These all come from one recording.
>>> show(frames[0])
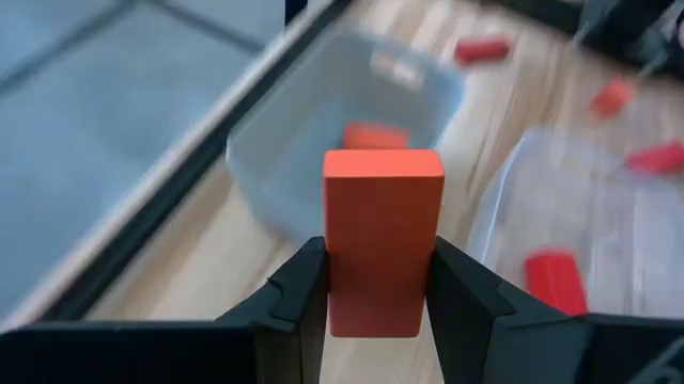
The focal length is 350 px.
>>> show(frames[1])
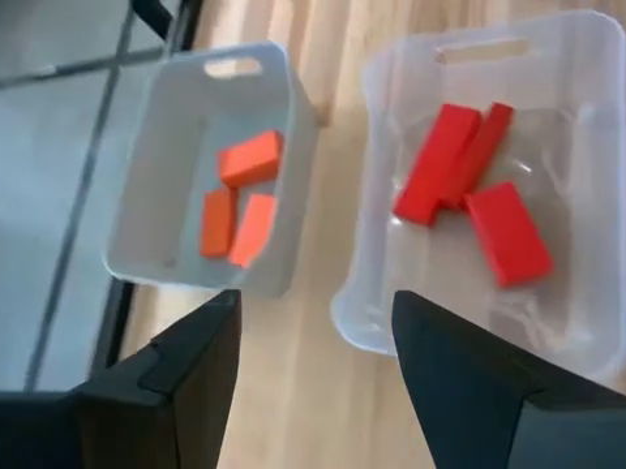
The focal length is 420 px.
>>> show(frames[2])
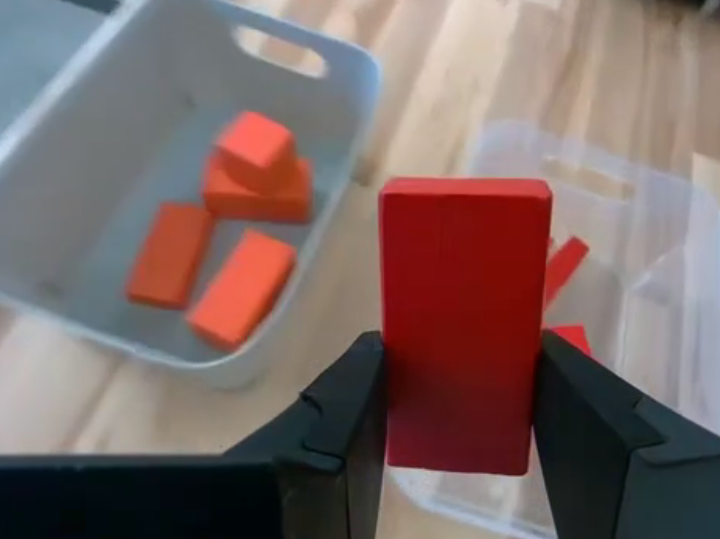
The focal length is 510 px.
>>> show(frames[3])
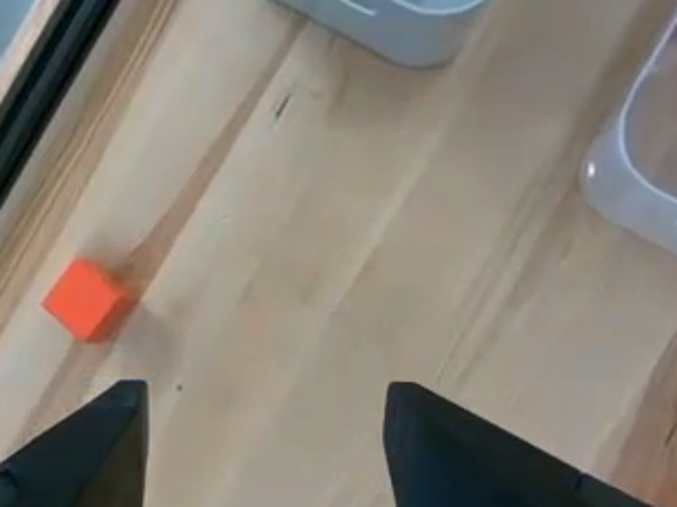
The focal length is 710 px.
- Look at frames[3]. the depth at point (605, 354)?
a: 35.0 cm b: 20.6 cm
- a
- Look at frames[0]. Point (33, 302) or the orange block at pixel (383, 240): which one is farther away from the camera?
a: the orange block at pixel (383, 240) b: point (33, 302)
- b
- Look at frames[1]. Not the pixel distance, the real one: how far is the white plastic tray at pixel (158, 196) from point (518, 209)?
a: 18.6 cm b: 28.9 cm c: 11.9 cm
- b
